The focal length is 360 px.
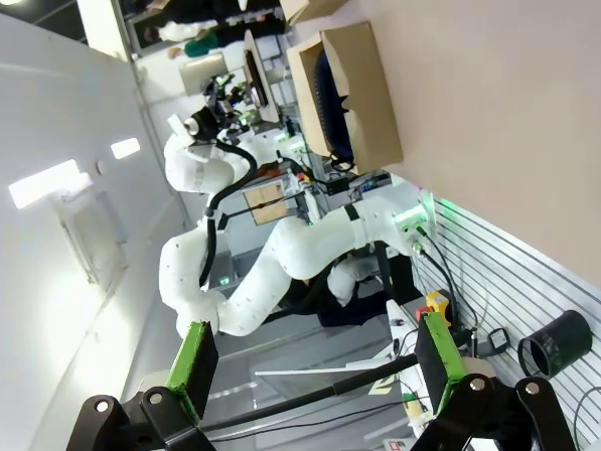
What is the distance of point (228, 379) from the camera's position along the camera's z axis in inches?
156.00

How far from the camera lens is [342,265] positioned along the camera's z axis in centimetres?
290.6

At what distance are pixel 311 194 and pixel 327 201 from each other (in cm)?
13.3

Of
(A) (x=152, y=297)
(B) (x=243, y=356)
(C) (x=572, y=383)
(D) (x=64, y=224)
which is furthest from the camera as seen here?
(B) (x=243, y=356)

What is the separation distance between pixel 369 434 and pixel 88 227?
305.2 cm

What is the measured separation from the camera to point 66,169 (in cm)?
264.8

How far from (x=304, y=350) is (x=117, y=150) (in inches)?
128.49

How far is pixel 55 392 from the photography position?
1613mm

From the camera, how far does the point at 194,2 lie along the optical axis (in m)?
1.95

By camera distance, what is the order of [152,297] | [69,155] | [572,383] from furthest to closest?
[152,297] → [69,155] → [572,383]

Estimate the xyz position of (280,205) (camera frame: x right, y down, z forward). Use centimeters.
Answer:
(-18.7, -18.3, 341.2)

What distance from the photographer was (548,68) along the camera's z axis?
0.23 m

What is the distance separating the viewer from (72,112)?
3.06m

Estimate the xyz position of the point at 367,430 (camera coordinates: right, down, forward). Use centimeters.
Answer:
(61.6, 183.8, 291.4)

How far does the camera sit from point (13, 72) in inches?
80.25

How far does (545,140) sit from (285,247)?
644 mm

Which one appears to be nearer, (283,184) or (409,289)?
(409,289)

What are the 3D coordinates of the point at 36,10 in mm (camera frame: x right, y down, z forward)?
(-4361, -3624, 4193)

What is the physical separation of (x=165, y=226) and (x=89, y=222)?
2.29m

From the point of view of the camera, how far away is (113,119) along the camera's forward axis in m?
4.21

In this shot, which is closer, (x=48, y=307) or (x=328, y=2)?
(x=328, y=2)

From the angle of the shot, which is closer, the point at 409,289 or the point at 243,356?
the point at 409,289

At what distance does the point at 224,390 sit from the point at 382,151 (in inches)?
157.52
